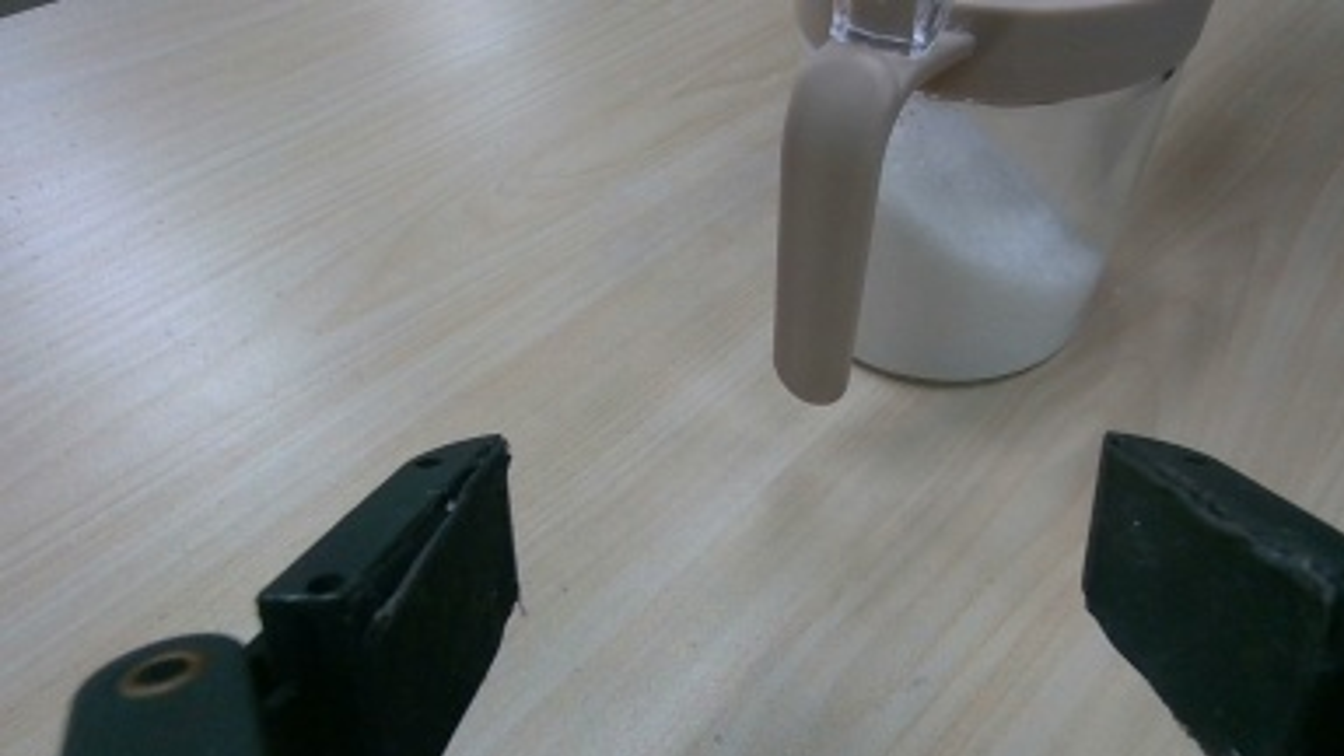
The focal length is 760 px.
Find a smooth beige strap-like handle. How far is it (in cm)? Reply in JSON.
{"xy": [859, 82], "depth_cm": 11.9}
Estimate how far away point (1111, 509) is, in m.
0.090
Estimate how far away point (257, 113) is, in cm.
30.3
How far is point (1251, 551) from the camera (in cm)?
6.9
